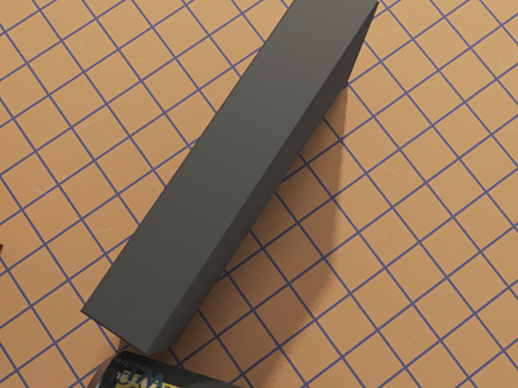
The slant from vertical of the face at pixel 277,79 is 90 deg.
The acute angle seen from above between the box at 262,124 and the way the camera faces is 32 deg.
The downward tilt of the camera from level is 79 deg.
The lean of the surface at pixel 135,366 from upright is 22 deg.
